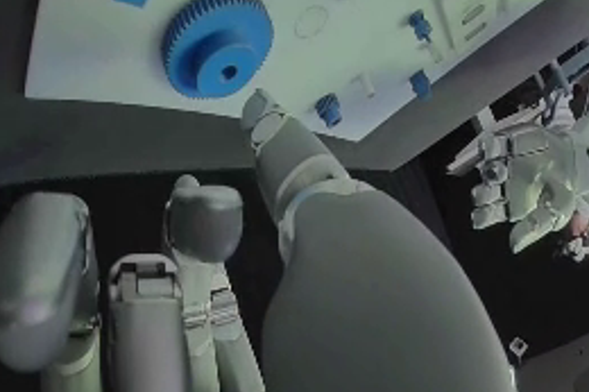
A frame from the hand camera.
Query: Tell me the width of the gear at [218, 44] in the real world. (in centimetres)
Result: 5.6
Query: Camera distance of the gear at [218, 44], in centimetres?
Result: 13.1
